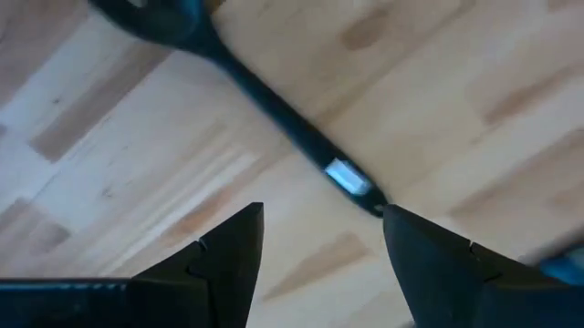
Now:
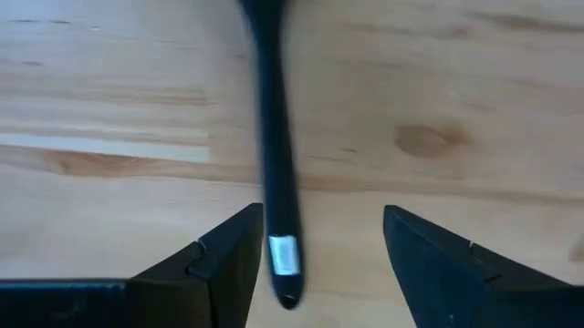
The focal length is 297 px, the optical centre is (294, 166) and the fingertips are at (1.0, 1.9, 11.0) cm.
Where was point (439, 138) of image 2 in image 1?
[374, 19]
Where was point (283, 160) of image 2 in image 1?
[295, 118]
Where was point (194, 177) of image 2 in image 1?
[258, 175]
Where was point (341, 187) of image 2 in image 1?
[345, 104]
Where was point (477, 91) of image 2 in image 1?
out of view
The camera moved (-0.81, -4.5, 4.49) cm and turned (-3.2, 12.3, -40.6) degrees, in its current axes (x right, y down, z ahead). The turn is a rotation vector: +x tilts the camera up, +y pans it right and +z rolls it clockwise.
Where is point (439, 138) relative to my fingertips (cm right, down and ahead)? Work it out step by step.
Match in image 1: (374, 19)
Lens distortion: small
Corrected for the turn = (374, 19) rotated by (3.2, -12.3, 40.6) degrees = (392, 73)
Parallax in y = 73 - 138 = -65 px
Pixels from centre = 73 - 166 = -93 px
Depth = (focal length * move down - pixels from centre * move ahead) / parallax = (297 * (-4.5) - (-93) * 4.49) / (-65) = (-1336.5 - (-417.57)) / (-65) = -918.93 / (-65) = 14.1 cm
Right of the camera = (x - centre x) * depth / focal length = (439 - 294) * 14.1 / 297 = 6.9 cm
Down from the camera = (y - centre y) * depth / focal length = (138 - 166) * 14.1 / 297 = -1.3 cm
Offset = (right, down, depth) - fingertips = (6.9, -1.3, 14.1) - (1.0, 1.9, 11.0) = (5.9, -3.2, 3.1) cm
Would closing now pinch that exact spot? no
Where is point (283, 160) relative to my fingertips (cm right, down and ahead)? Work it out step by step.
Match in image 1: (295, 118)
Lens distortion: small
Corrected for the turn = (295, 118) rotated by (3.2, -12.3, 40.6) degrees = (273, 92)
Parallax in y = 92 - 160 = -68 px
Pixels from centre = 92 - 166 = -74 px
Depth = (focal length * move down - pixels from centre * move ahead) / parallax = (297 * (-4.5) - (-74) * 4.49) / (-68) = (-1336.5 - (-332.26)) / (-68) = -1004.24 / (-68) = 14.8 cm
Right of the camera = (x - centre x) * depth / focal length = (283 - 294) * 14.8 / 297 = -0.5 cm
Down from the camera = (y - centre y) * depth / focal length = (160 - 166) * 14.8 / 297 = -0.3 cm
Offset = (right, down, depth) - fingertips = (-0.5, -0.3, 14.8) - (1.0, 1.9, 11.0) = (-1.5, -2.2, 3.8) cm
Would closing now pinch that exact spot? no
